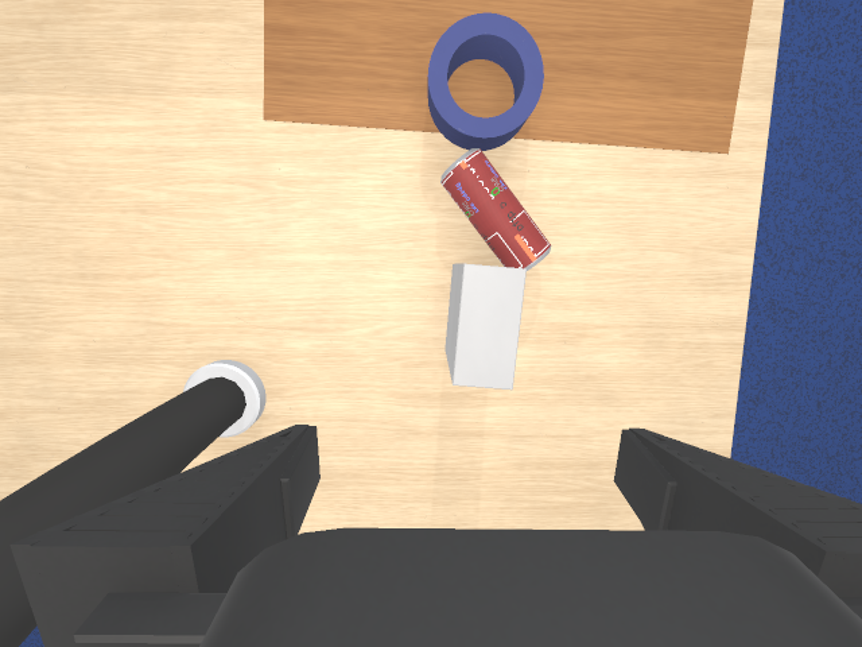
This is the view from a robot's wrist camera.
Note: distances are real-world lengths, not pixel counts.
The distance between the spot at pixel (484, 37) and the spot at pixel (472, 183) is 0.14 m.
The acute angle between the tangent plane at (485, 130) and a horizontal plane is 2 degrees.
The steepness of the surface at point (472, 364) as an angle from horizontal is 0 degrees.
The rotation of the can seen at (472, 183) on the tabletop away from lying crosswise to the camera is 52 degrees.
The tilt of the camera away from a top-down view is 8 degrees.
